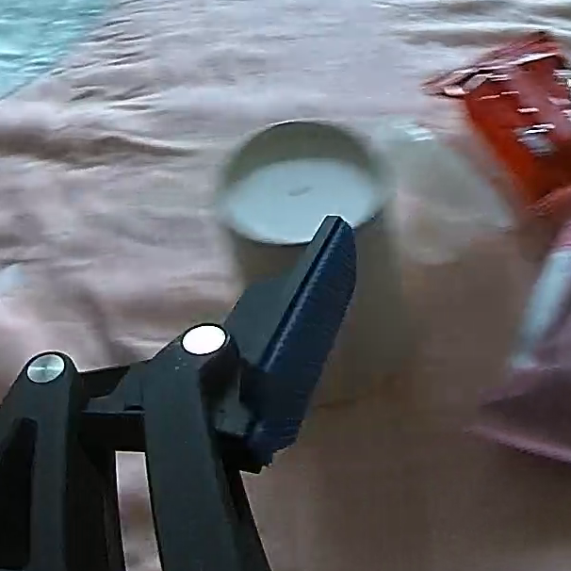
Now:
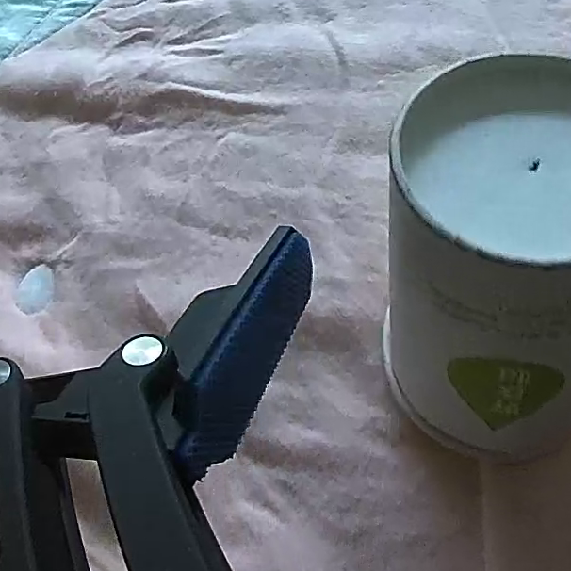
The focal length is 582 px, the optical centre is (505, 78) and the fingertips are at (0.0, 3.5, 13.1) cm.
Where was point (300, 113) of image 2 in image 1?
[206, 156]
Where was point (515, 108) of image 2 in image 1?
[291, 157]
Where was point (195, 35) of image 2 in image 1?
[131, 93]
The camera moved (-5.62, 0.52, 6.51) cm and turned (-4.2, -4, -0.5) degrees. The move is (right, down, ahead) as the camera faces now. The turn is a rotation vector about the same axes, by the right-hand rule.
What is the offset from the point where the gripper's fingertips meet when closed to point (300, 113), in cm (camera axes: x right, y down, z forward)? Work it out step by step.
In image 1: (206, 156)
Lens distortion: too large to triangulate
Depth by eye ≈ 21.2 cm
Right of the camera ≈ -7.8 cm
Down from the camera ≈ 1.3 cm
From the fingertips = (right, down, depth) - fingertips = (-7.8, 1.3, 21.2) - (0.0, 3.5, 13.1) = (-7.8, -2.2, 8.1) cm
Would the fingertips close on that exact spot? no
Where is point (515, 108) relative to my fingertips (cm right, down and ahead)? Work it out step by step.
In image 1: (291, 157)
Lens distortion: too large to triangulate
Depth by eye ≈ 11.2 cm
Right of the camera = (x - centre x) * depth / focal length = (515 - 505) * 11.2 / 582 = 0.2 cm
Down from the camera = (y - centre y) * depth / focal length = (108 - 78) * 11.2 / 582 = 0.6 cm
From the fingertips = (right, down, depth) - fingertips = (0.2, 0.6, 11.2) - (0.0, 3.5, 13.1) = (0.2, -2.9, -1.9) cm
Would the fingertips close on that exact spot? no
